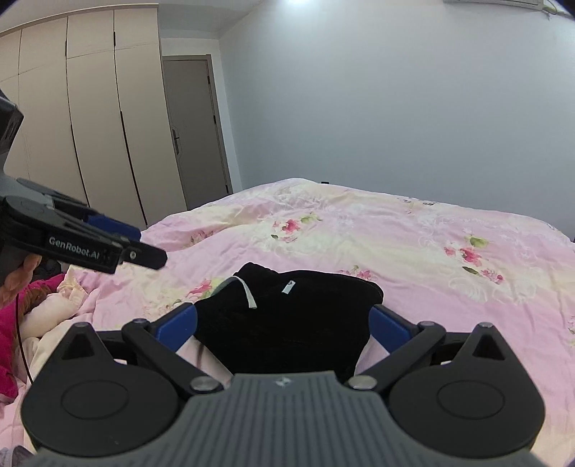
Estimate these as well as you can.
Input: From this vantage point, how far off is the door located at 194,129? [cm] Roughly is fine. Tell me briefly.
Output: The estimated depth of the door located at 194,129 from the camera is 278 centimetres.
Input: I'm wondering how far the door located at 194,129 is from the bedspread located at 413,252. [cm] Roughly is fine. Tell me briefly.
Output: distance from the bedspread located at 413,252 to the door located at 194,129 is roughly 290 centimetres
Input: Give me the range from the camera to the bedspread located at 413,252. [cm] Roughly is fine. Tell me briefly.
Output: The depth of the bedspread located at 413,252 is 65 centimetres.
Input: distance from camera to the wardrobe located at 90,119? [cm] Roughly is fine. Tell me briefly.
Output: Looking through the camera, the wardrobe located at 90,119 is about 146 centimetres away.
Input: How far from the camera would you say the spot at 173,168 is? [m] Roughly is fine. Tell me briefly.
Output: The range from the camera to the spot at 173,168 is 2.15 metres.
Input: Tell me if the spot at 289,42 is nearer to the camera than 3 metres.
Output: yes
